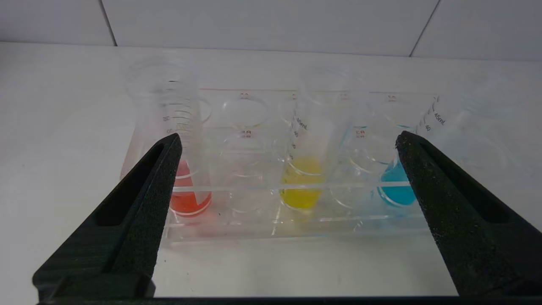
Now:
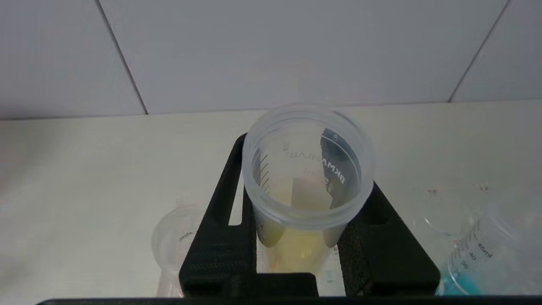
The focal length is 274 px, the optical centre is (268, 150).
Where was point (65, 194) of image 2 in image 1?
[28, 107]
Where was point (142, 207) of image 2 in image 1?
[114, 123]
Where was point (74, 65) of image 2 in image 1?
out of view
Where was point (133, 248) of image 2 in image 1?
[104, 157]
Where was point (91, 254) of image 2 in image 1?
[58, 160]
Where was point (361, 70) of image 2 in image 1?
[339, 14]
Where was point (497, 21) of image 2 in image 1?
out of view
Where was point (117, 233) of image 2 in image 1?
[87, 143]
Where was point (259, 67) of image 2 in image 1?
out of view
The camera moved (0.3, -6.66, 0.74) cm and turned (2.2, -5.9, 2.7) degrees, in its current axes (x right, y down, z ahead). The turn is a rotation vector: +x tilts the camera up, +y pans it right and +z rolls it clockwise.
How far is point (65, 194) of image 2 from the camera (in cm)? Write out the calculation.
Match in image 1: (28, 107)
Lens distortion: small
Without the rotation = (28, 107) rotated by (-2.2, 5.9, -2.7) degrees = (73, 130)
Disparity in y = 130 - 194 = -64 px
Pixels from centre = 130 - 150 = -20 px
Depth = (focal length × move down - pixels from centre × move ahead) / disparity = (274 × (-6.66) - (-20) × 0.74) / (-64) = (-1824.84 - (-14.8)) / (-64) = -1810.04 / (-64) = 28.3 cm
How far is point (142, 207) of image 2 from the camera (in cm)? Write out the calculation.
Match in image 1: (114, 123)
Lens distortion: small
Without the rotation = (114, 123) rotated by (-2.2, 5.9, -2.7) degrees = (149, 141)
Disparity in y = 141 - 207 = -66 px
Pixels from centre = 141 - 150 = -9 px
Depth = (focal length × move down - pixels from centre × move ahead) / disparity = (274 × (-6.66) - (-9) × 0.74) / (-66) = (-1824.84 - (-6.66)) / (-66) = -1818.18 / (-66) = 27.5 cm
